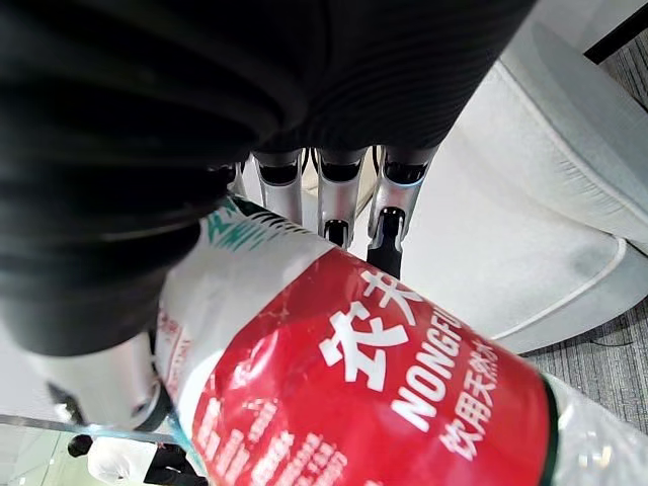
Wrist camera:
Distance of the label at <385, 385> from the lens (m)? Format: JSON
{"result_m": 0.067}
Please tell me the depth of pixel <576, 104> as seen from the camera. (in m) Format: JSON
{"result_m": 0.272}
Give me the direct distance from pixel <341, 259> to the label at <385, 385>. (in m) Format: JSON
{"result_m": 0.035}
does pixel <437, 119> exceed 0.2 metres in distance from the camera
Format: JSON
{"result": false}
